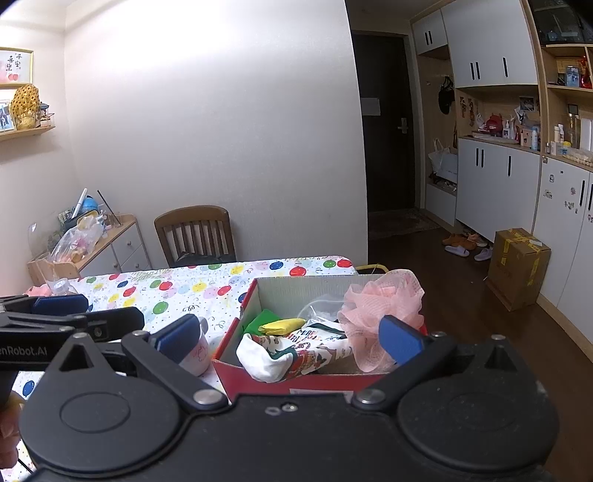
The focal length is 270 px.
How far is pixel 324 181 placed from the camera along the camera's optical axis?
1398 millimetres

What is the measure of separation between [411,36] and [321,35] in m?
2.04

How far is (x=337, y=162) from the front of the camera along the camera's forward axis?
135.8 centimetres

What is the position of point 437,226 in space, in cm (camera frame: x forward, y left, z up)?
(264.2, -157.1, 28.0)

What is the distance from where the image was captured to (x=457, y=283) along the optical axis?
5.722 ft

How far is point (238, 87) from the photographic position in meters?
1.17

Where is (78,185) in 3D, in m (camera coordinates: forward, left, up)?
(1.239, 1.251, 0.395)

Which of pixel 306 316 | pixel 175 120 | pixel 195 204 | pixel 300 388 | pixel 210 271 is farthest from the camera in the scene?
pixel 195 204

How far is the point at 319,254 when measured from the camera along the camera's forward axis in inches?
62.02

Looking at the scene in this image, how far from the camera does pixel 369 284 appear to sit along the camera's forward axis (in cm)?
35.2

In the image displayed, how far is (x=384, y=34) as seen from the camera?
7.136 ft

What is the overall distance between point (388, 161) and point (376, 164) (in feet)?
0.51

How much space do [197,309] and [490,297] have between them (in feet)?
6.08

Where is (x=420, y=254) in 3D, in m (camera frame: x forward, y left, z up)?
(2.193, -1.121, -0.013)

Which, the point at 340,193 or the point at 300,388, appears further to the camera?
the point at 340,193

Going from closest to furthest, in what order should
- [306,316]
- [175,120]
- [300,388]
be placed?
[300,388]
[306,316]
[175,120]

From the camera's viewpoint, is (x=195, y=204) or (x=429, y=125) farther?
(x=429, y=125)

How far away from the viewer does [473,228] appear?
2.08 metres

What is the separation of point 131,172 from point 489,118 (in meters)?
2.88

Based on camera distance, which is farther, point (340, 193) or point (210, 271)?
point (340, 193)

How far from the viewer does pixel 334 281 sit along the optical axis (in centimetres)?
48.7

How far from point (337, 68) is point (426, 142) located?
6.605 feet

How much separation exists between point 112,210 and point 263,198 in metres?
0.91
